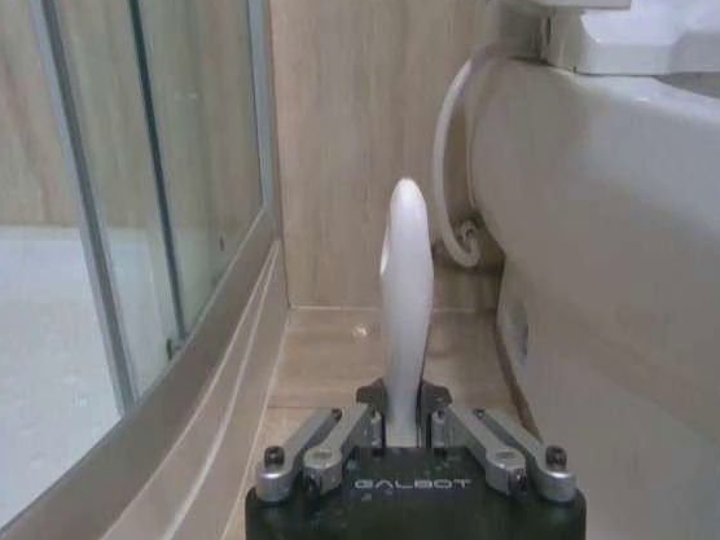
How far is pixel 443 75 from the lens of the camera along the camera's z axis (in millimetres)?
754

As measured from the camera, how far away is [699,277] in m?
0.290

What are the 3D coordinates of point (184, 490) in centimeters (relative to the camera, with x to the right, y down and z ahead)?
(-17.2, 16.2, 42.2)

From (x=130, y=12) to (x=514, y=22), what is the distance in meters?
0.427

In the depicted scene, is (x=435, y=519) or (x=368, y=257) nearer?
(x=435, y=519)

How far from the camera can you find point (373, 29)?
730 millimetres

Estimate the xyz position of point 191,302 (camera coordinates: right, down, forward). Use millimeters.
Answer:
(-191, 28, 488)

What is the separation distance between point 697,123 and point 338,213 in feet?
1.908

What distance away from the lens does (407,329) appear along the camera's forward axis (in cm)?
16.0

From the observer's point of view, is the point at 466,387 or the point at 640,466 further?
the point at 466,387

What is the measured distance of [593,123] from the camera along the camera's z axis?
364 millimetres

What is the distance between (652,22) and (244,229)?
0.574 m

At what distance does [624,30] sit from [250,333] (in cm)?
52.6

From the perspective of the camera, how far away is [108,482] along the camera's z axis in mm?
342

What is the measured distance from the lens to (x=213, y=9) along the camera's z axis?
0.575 meters

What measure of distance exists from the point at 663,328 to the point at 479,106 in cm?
33.6

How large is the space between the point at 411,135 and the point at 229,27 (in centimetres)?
33.2

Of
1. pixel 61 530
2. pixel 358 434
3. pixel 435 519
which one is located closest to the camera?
pixel 435 519

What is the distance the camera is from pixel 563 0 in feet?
0.895

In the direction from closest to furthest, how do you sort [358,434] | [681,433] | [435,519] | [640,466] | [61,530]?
[435,519] → [358,434] → [61,530] → [681,433] → [640,466]

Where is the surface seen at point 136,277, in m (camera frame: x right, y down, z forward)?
(-0.197, 0.005, 0.382)

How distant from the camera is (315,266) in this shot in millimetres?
810
